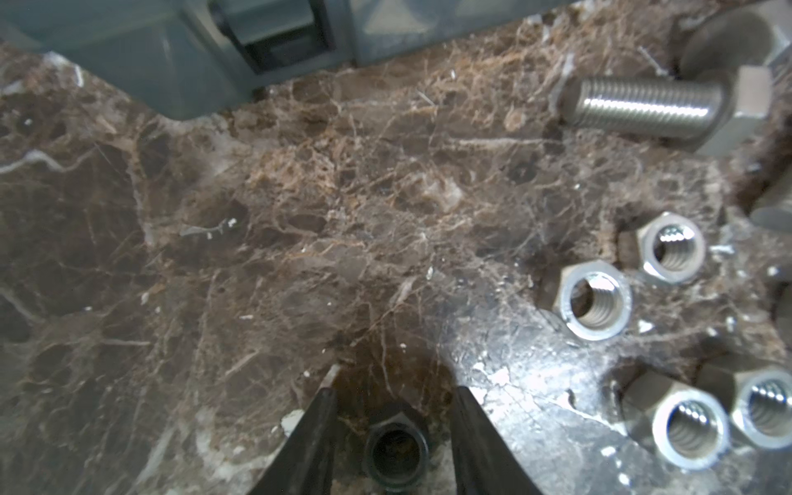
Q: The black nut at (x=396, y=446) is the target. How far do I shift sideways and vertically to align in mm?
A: 1 right, 14 down
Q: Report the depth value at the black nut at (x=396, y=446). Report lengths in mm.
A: 97
